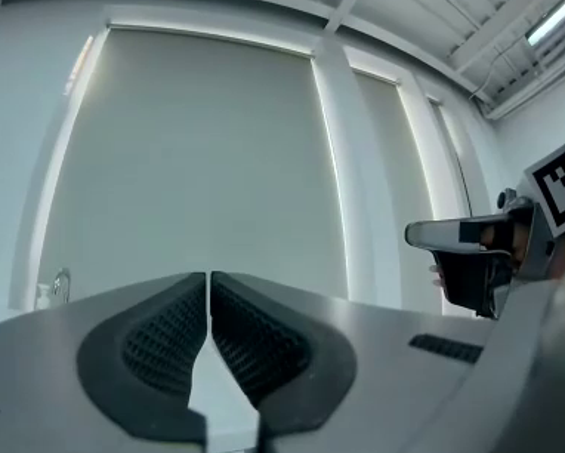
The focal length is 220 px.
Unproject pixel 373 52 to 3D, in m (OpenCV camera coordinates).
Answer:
(0.990, -1.546, 1.765)

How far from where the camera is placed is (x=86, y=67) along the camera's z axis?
76.0 cm

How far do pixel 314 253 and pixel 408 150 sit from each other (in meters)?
1.431

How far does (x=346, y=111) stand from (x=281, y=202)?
78.9 centimetres

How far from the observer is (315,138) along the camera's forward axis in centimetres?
150.0

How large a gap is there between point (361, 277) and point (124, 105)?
1722mm

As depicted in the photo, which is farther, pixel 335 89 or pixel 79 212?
pixel 335 89

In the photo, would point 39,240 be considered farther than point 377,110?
No

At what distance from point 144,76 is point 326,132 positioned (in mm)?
1321

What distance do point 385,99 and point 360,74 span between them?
0.346 meters

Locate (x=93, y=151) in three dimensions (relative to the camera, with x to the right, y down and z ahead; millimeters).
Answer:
(-960, -347, 831)

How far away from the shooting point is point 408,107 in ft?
6.921

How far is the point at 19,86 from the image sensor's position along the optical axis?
0.476 meters

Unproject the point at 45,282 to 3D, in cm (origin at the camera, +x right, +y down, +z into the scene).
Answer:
(-104.1, 35.0, 68.3)

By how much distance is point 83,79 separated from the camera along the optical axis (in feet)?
2.494

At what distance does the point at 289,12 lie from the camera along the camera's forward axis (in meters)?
1.382

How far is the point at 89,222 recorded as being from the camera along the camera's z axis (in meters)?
0.811

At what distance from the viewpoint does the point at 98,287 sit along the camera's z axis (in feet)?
2.674

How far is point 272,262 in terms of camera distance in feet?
4.054

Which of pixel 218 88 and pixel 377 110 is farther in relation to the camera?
pixel 377 110

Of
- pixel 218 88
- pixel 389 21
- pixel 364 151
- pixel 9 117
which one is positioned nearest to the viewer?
pixel 9 117

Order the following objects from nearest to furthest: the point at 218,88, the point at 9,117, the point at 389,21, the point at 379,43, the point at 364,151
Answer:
the point at 9,117
the point at 218,88
the point at 364,151
the point at 389,21
the point at 379,43

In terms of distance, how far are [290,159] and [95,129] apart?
3.890 feet
